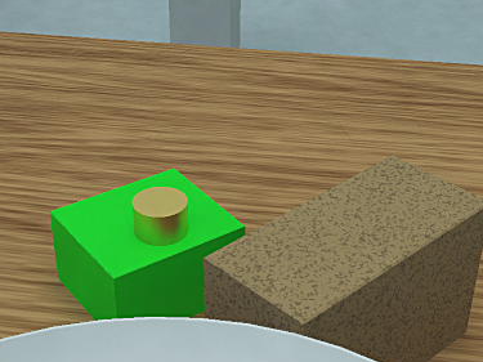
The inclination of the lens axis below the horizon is 32 degrees.
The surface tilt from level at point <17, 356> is 82 degrees.
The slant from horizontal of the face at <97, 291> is 90 degrees.
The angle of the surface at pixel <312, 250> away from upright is 90 degrees.
